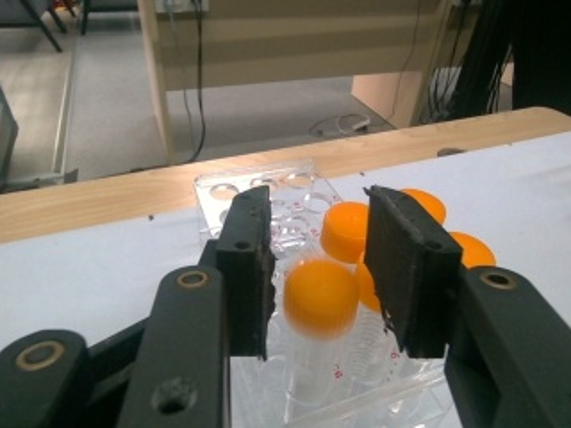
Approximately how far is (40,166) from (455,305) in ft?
5.932

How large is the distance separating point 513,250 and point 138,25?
12.265ft

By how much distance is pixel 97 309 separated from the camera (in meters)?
0.240

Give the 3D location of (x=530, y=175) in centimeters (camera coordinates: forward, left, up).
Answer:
(39.2, -24.7, 3.9)

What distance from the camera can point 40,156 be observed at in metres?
1.611

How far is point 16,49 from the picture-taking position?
2715 mm

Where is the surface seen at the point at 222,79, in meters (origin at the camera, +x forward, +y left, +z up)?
(1.420, 0.233, 0.495)

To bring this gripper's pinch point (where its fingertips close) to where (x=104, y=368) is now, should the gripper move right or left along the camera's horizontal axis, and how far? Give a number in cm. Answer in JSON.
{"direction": "left", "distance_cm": 3.6}

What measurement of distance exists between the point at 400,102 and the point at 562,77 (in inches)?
30.24

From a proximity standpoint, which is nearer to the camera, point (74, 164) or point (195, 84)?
point (195, 84)

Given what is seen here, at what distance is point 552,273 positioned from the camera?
0.285m

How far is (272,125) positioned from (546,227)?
1705mm

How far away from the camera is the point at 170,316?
5.7cm

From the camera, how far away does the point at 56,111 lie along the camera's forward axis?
77.14 inches

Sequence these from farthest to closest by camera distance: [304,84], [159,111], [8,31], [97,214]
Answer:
[8,31], [304,84], [159,111], [97,214]

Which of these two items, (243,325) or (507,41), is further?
(507,41)

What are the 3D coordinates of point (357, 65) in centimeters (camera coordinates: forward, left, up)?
(157.2, -29.2, 60.4)

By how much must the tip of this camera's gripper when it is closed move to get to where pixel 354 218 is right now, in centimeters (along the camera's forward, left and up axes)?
(0.8, -1.3, 0.1)

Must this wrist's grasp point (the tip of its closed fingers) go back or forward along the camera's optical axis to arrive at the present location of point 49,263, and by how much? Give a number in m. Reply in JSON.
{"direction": "forward", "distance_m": 0.155}

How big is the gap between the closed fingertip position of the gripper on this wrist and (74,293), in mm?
206

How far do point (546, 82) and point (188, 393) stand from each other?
151.3 cm

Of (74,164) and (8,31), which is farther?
(8,31)

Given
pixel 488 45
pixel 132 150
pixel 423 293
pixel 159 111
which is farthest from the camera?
pixel 132 150

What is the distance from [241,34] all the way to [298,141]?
587 mm

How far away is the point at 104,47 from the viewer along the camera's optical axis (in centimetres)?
283.9

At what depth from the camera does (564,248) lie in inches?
12.13

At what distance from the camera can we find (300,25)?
1.408 meters
